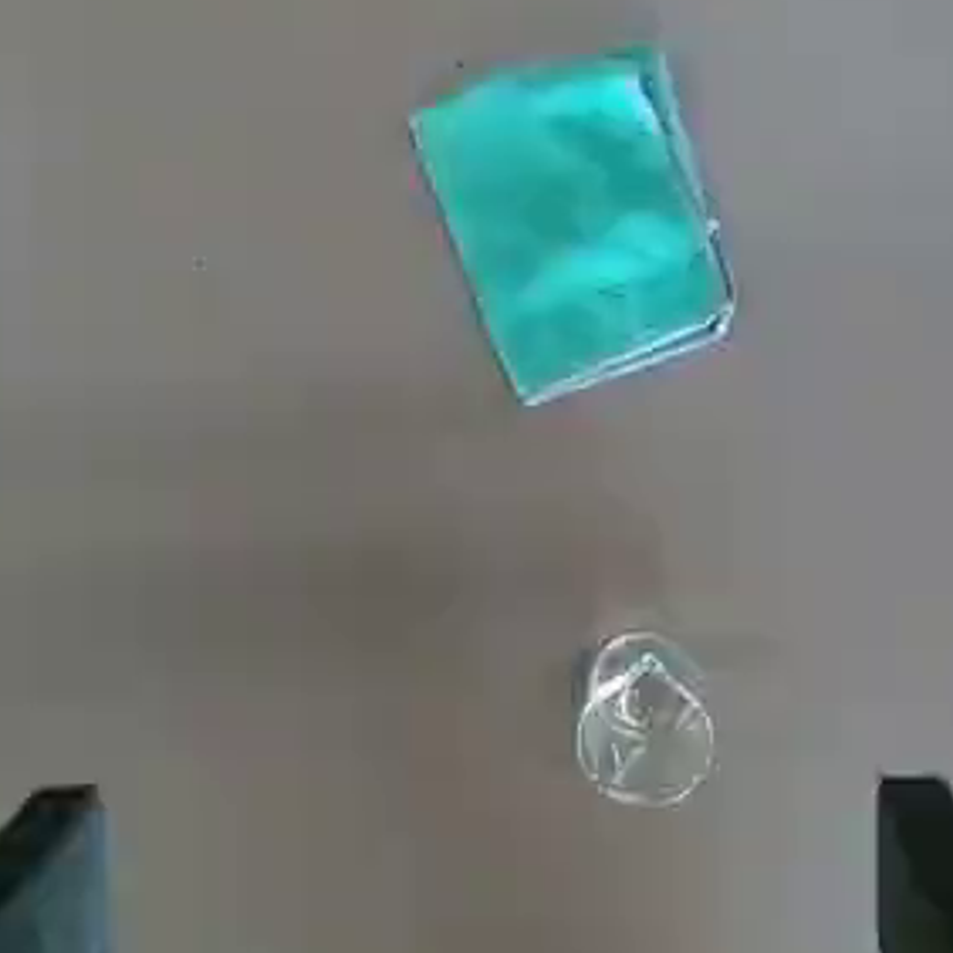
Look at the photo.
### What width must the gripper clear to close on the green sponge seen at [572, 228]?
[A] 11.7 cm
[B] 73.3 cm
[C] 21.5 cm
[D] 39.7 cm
[A]

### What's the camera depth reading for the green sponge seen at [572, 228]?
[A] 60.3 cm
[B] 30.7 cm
[A]

